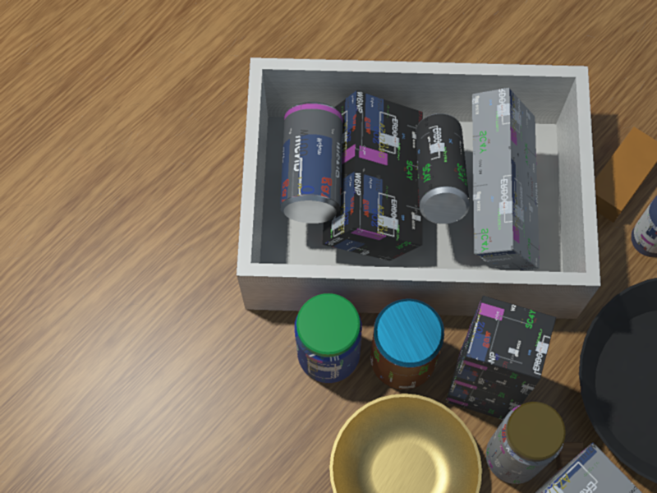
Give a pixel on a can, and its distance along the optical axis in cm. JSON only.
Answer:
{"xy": [311, 163], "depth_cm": 119.1}

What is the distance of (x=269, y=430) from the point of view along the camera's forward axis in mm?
1218

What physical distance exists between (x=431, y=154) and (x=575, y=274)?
201 millimetres

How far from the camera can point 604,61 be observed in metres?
1.38

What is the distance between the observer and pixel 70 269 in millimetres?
1285

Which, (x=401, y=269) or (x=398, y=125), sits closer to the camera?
(x=401, y=269)

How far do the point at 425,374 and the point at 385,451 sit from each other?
0.321ft

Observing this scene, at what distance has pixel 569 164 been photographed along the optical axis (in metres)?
1.26

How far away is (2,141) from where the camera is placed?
1.34 m

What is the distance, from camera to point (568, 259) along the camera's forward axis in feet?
4.09

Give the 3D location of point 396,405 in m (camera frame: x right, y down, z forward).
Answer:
(0.074, 0.173, 1.201)

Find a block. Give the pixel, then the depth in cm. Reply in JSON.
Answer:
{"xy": [624, 173], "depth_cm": 128.4}

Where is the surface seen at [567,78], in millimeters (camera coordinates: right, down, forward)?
(268, -189, 1239)

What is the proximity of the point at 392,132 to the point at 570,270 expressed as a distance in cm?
25.4

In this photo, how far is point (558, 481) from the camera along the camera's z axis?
39.43 inches

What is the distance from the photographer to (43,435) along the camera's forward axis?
1217mm

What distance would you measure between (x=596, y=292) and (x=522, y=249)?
0.17 metres
